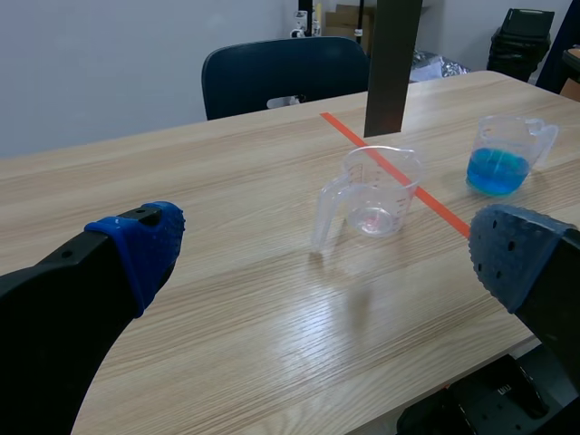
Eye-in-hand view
What's the camera's distance to the dark blue chair? Say it as you would aloud.
eight hundred twenty-four millimetres
